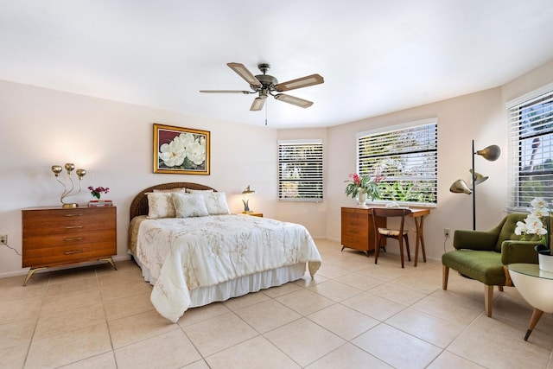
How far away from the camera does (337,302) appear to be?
2.49 meters

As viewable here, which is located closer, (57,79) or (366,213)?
(57,79)

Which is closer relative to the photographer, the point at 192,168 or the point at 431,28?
the point at 431,28

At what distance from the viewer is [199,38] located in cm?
224

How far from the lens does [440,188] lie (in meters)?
3.87

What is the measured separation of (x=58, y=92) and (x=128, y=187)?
154 centimetres

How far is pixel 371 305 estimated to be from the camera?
8.01 ft

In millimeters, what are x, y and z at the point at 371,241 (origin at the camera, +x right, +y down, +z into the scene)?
(1577, 942, 4191)

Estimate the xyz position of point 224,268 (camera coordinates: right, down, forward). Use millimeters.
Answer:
(-506, 812, 2457)

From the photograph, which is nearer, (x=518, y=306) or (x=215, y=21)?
(x=215, y=21)

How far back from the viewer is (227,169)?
5.02 meters

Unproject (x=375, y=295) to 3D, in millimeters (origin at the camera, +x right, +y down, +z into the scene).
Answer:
(1036, 1167, 2656)

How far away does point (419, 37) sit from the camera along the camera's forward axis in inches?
87.1

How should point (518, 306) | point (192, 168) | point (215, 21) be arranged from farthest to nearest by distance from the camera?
1. point (192, 168)
2. point (518, 306)
3. point (215, 21)

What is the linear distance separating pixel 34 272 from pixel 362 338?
395cm

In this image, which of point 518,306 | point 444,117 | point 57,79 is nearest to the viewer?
point 518,306

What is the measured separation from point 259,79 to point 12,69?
2791 mm

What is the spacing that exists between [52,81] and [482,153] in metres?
5.39

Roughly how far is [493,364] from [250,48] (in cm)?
302

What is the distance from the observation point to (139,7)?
185 cm

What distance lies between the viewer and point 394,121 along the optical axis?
175 inches

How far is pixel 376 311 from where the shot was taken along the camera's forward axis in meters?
2.32

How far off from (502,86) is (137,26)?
4234 mm
